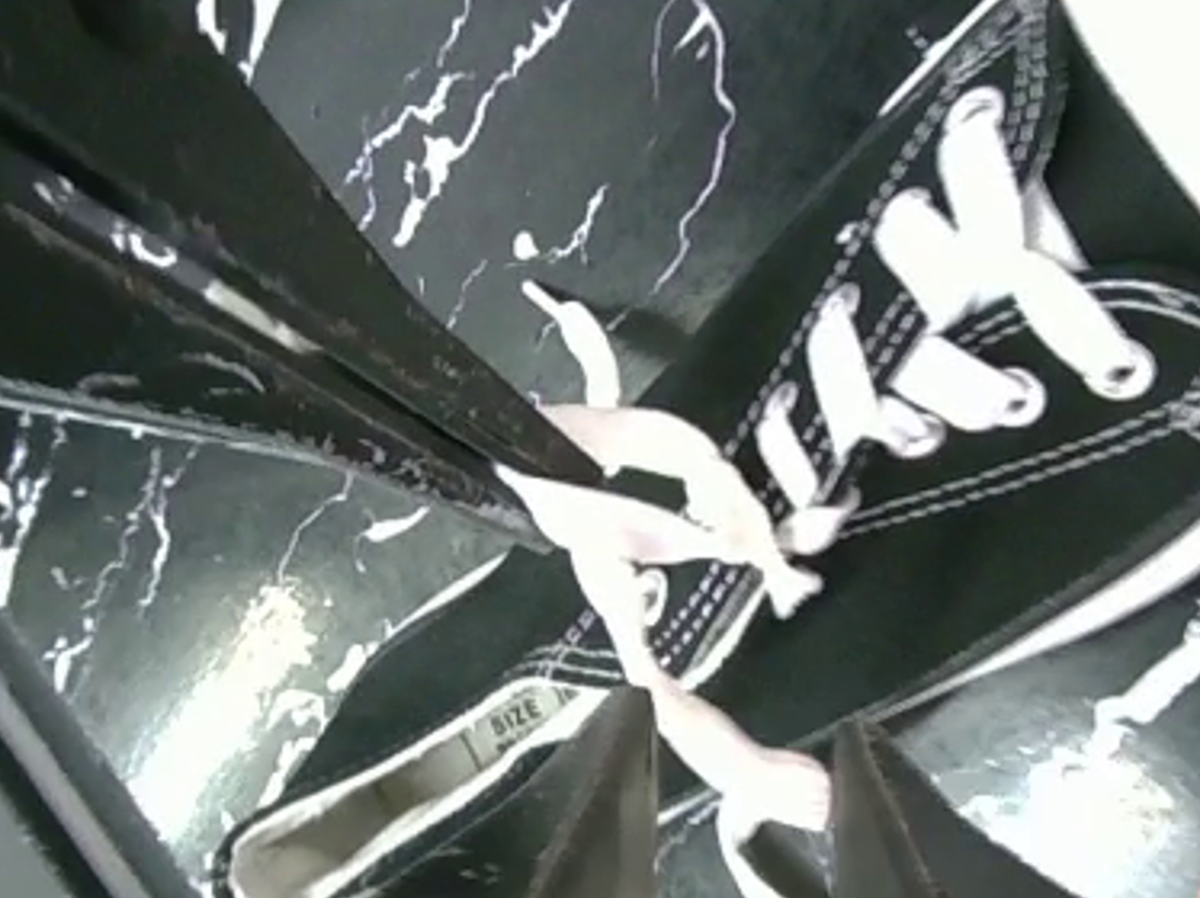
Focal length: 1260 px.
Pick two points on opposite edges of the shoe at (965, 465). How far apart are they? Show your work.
Physical size ≈ 8.3 cm
Opposite edges: (762, 261), (1118, 618)
Size in the image = √((1118 − 762)² + (618 − 261)²) = 504 px
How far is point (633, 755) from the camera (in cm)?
12.9
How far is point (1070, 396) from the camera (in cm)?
18.8
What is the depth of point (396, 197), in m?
0.284
